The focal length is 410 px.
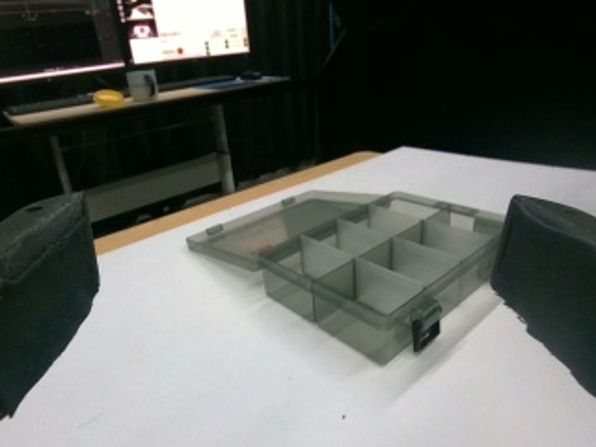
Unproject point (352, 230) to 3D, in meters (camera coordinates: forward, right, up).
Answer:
(0.389, 0.051, -0.006)

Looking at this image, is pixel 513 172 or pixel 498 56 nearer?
pixel 513 172

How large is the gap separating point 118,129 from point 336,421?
7.116ft

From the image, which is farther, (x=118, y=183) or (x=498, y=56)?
(x=118, y=183)

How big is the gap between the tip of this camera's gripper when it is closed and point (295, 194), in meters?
0.494

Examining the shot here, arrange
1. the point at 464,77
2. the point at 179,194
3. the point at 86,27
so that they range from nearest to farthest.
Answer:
the point at 464,77
the point at 86,27
the point at 179,194

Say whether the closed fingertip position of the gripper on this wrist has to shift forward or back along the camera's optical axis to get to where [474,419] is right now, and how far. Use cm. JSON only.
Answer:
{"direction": "forward", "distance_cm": 12.6}

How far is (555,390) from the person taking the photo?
250mm

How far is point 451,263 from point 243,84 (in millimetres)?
1413

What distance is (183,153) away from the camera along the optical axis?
7.816 ft

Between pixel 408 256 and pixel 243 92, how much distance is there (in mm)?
1254

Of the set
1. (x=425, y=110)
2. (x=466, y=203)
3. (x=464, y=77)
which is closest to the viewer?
(x=466, y=203)

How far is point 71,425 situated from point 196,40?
1910 millimetres

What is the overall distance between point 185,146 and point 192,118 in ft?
0.566

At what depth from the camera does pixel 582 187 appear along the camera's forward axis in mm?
547

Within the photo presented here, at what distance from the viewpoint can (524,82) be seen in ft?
3.350

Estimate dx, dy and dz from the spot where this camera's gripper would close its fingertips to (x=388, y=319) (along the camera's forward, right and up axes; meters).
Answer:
(0.148, 0.059, -0.064)

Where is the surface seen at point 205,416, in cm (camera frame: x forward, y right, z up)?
(24.2, -5.6, -11.8)

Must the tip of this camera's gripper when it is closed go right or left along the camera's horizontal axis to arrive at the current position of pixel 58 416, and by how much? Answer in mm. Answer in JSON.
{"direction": "left", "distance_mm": 149}

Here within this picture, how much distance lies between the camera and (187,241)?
454 millimetres

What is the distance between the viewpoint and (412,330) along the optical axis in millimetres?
272

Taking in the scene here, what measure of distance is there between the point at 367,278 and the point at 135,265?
253 mm

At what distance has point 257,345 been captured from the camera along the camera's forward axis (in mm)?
300

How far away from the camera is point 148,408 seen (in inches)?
9.76

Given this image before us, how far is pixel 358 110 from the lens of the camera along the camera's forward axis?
5.165 ft

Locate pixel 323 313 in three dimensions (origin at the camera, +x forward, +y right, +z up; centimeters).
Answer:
(30.6, 1.8, -6.8)

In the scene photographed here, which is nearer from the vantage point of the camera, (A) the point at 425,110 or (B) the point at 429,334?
(B) the point at 429,334
